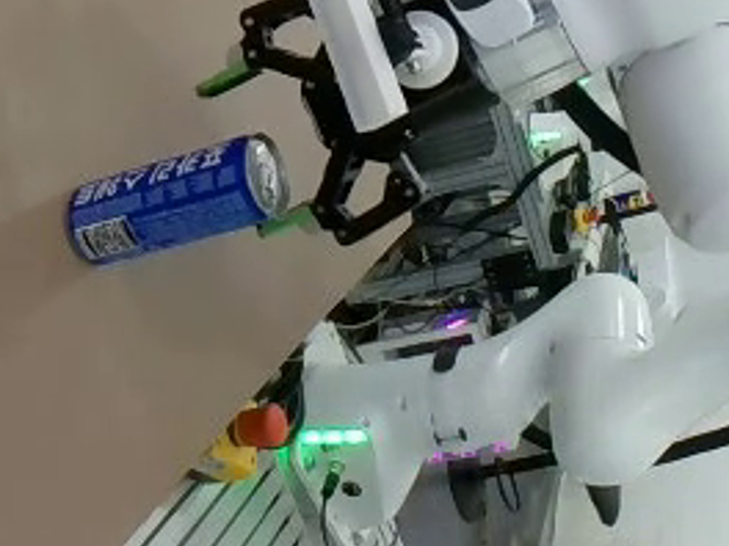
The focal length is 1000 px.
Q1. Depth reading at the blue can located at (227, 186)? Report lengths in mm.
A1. 547

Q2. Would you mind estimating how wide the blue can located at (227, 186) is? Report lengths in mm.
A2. 48

